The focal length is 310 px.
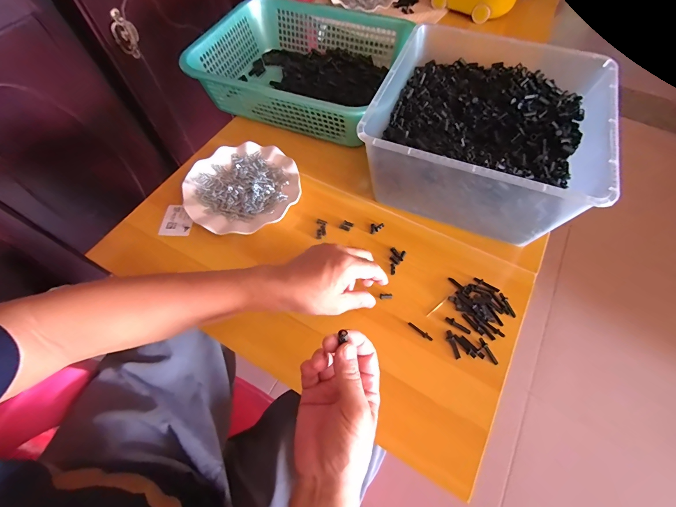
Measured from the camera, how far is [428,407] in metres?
0.376

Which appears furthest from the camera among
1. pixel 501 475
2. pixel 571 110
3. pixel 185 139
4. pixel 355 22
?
pixel 185 139

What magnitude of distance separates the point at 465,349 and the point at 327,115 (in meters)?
0.408

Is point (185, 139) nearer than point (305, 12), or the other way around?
point (305, 12)

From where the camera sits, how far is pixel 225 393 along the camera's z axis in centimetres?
47.5

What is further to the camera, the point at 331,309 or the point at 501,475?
the point at 501,475

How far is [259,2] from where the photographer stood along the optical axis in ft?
2.174

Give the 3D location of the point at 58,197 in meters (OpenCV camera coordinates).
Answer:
(-0.708, -0.143, 0.792)

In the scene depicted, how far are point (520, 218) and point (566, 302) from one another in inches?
38.05

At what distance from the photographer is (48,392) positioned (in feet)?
1.343

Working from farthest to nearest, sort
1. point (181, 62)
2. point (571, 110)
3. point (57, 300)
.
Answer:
point (181, 62), point (571, 110), point (57, 300)

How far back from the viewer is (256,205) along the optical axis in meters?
0.494

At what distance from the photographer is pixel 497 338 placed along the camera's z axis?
15.68 inches

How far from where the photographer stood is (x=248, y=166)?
1.747ft

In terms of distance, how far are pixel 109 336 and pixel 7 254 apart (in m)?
0.568

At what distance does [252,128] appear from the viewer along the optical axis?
63.2 centimetres

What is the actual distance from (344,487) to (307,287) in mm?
182

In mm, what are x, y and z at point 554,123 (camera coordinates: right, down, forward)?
(318, -191, 460)

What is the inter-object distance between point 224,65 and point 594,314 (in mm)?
1338

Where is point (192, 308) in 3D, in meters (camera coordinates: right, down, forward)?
(-0.153, 0.058, 0.328)

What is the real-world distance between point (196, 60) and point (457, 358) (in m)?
0.658

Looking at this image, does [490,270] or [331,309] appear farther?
[490,270]

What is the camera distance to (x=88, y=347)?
0.310m
